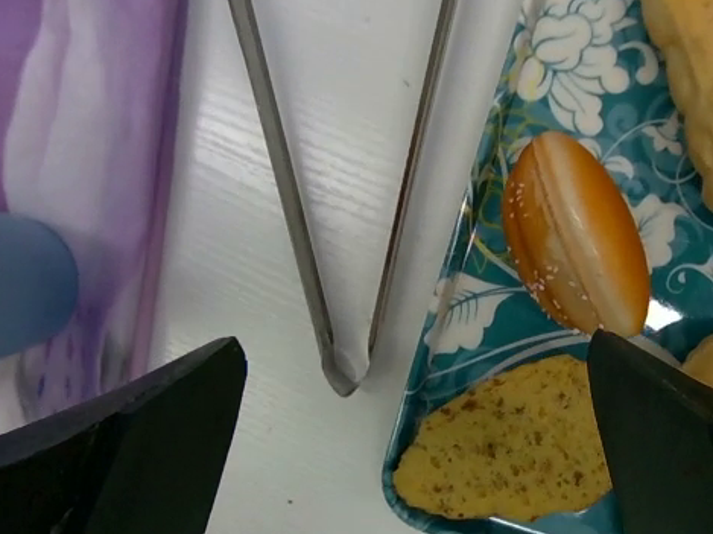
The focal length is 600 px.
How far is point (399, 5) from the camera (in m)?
0.263
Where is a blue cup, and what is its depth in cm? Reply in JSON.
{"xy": [12, 274], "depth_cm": 22.3}
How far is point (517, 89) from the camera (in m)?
0.260
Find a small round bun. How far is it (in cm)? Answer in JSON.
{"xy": [570, 225], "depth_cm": 20.7}
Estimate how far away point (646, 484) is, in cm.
11.1
